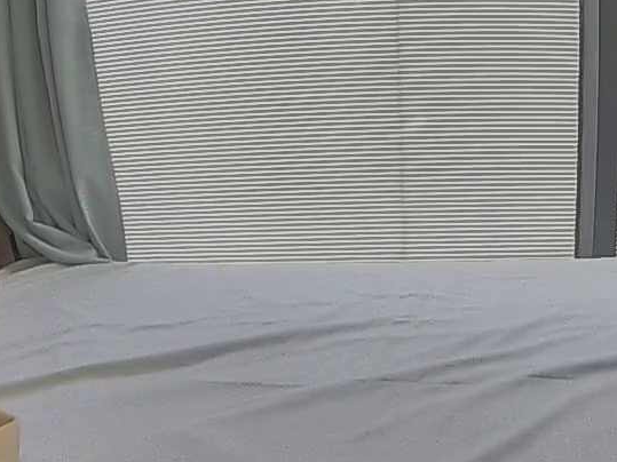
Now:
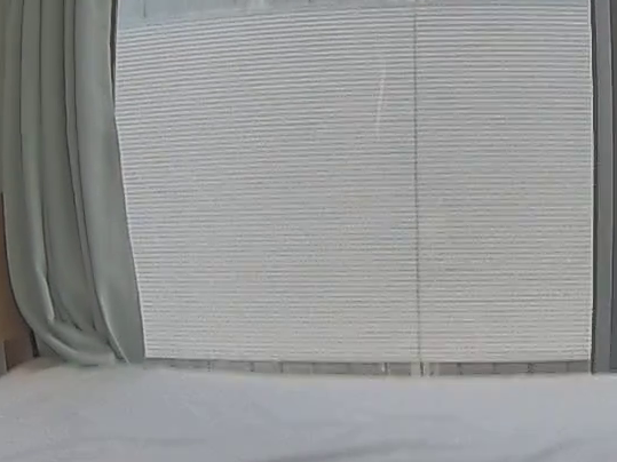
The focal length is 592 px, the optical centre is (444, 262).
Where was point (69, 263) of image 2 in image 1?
[47, 164]
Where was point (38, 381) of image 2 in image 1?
[19, 279]
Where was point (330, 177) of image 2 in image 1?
[310, 70]
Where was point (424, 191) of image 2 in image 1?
[405, 83]
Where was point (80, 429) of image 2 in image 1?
[62, 324]
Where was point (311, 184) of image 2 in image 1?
[291, 77]
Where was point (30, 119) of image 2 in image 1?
[3, 19]
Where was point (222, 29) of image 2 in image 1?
out of view
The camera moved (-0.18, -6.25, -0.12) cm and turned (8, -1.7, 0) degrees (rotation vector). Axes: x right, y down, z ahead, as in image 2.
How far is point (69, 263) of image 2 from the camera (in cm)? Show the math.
In image 1: (47, 164)
Lens distortion: too large to triangulate
Depth ≈ 140.6 cm
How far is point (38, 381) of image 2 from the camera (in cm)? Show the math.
In image 1: (19, 279)
Lens distortion: too large to triangulate
Depth ≈ 128.3 cm
